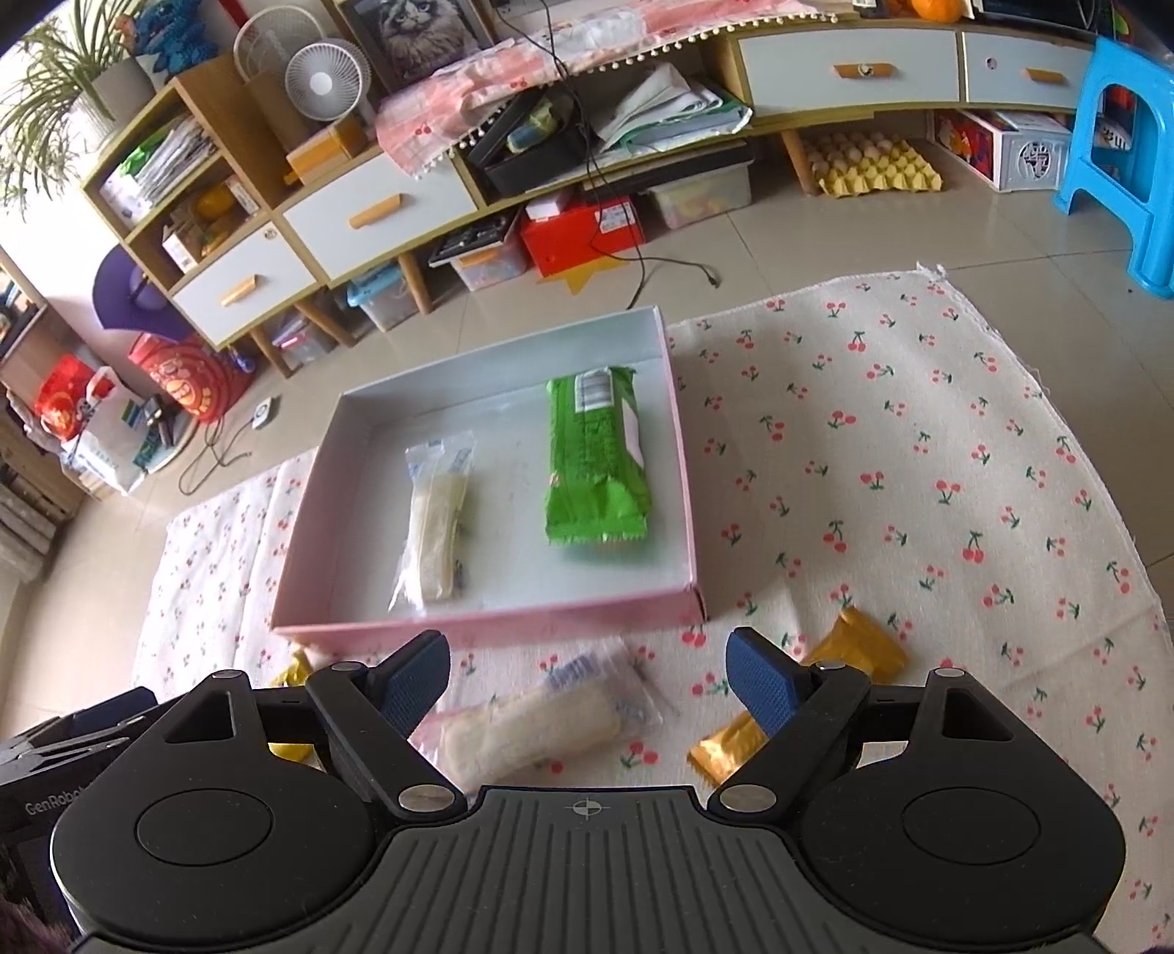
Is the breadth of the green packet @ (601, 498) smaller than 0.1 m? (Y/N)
Y.
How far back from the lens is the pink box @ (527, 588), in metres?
0.297 m.
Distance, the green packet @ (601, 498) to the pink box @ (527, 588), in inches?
2.6 in.
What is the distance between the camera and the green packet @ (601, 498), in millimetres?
273 mm.
